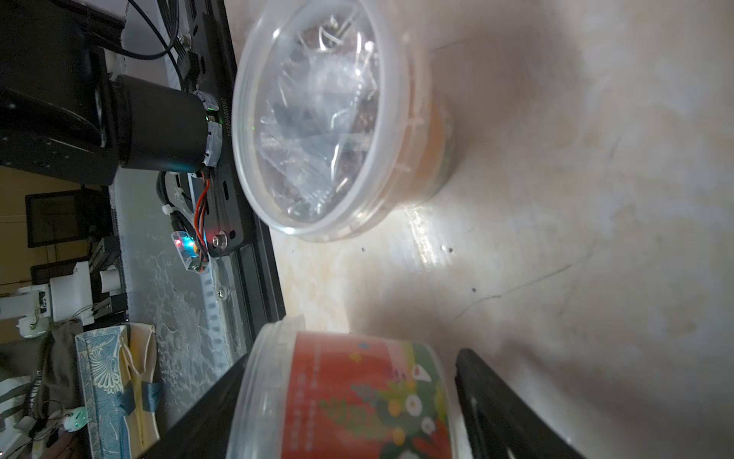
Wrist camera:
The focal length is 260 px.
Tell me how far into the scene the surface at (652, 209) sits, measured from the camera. Approximately 75 millimeters.
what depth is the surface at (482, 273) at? Approximately 104 millimeters.
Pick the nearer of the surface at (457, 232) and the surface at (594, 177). The surface at (594, 177).
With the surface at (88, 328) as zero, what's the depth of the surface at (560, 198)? Approximately -513 millimeters.
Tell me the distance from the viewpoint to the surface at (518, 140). Approximately 95 millimeters.
